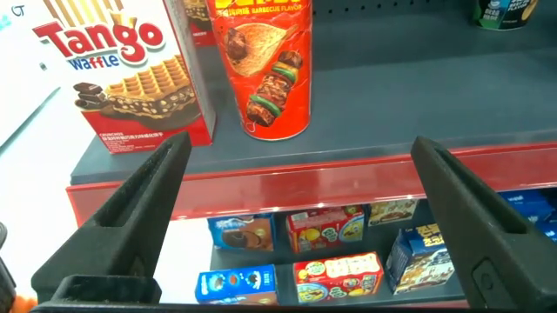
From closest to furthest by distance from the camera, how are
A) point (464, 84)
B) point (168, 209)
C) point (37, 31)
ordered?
point (168, 209)
point (37, 31)
point (464, 84)

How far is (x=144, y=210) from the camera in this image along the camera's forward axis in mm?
85

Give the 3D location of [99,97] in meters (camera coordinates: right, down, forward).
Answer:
(-0.129, -0.044, 0.202)

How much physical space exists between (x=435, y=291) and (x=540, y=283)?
0.549m

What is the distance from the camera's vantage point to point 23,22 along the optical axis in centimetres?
16.4

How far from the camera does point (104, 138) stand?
0.226 m

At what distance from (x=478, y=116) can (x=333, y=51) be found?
0.577 ft

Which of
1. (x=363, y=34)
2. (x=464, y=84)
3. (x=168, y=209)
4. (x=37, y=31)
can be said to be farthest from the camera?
(x=363, y=34)

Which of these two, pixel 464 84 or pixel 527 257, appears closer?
pixel 527 257

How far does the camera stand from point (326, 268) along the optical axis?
495 millimetres

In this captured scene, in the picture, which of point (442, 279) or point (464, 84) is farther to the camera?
point (442, 279)

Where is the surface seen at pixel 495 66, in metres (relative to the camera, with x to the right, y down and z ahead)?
(0.235, -0.101, 0.305)

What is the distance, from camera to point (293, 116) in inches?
9.28

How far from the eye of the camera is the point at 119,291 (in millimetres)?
63

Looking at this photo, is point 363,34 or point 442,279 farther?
point 442,279

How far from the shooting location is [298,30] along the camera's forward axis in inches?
7.79

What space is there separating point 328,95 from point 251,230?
0.365m

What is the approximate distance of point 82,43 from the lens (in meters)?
0.180

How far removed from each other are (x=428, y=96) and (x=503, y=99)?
0.218 feet

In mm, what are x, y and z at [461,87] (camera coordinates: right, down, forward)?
(184, -72, 283)

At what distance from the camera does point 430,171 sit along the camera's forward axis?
0.111m

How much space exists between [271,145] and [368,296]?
424mm

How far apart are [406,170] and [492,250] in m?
0.158
